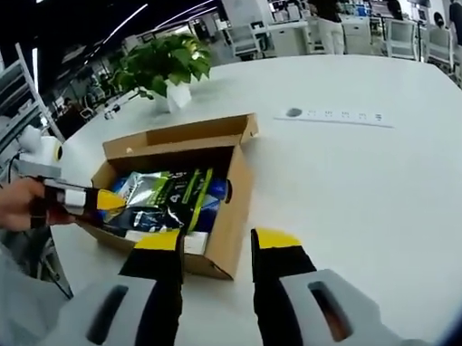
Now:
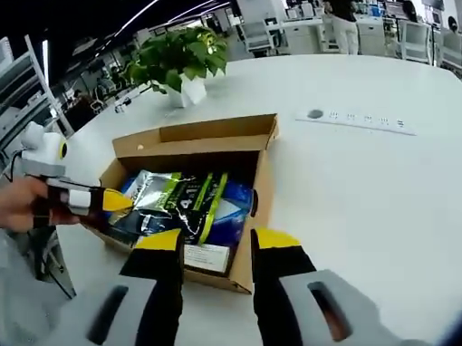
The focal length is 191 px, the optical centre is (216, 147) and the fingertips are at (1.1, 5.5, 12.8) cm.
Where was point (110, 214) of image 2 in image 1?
[104, 213]
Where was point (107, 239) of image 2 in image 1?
[101, 237]
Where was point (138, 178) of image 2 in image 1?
[129, 179]
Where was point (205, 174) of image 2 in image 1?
[191, 171]
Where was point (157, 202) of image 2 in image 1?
[148, 199]
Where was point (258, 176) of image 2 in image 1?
[232, 168]
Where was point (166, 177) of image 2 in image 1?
[155, 177]
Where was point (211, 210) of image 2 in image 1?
[198, 203]
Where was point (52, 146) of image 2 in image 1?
[49, 148]
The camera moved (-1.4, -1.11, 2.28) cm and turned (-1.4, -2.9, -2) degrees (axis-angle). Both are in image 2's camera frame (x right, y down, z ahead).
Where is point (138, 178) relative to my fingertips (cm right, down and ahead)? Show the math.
Match in image 1: (129, 179)
Lens distortion: small
With the camera's turn undone = (129, 179) rotated by (1.4, 2.9, 2) degrees = (140, 171)
Shift in y = 171 - 178 = -7 px, too small to triangulate
Depth ≈ 31.8 cm
Right of the camera ≈ -14.0 cm
Down from the camera ≈ 5.7 cm
From the fingertips = (right, down, depth) - fingertips = (-14.0, 5.7, 31.8) - (1.1, 5.5, 12.8) = (-15.1, 0.2, 19.0) cm
Between the fingers? no
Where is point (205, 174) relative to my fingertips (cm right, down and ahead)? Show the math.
Match in image 1: (191, 171)
Lens distortion: small
With the camera's turn undone = (191, 171) rotated by (1.4, 2.9, 2) degrees = (200, 165)
Shift in y = 165 - 174 = -9 px, too small to triangulate
Depth ≈ 26.9 cm
Right of the camera = (x - centre x) × depth / focal length = (205 - 216) × 26.9 / 191 = -1.5 cm
Down from the camera = (y - centre y) × depth / focal length = (174 - 147) × 26.9 / 191 = 3.8 cm
From the fingertips = (right, down, depth) - fingertips = (-1.5, 3.8, 26.9) - (1.1, 5.5, 12.8) = (-2.6, -1.7, 14.1) cm
Between the fingers? no
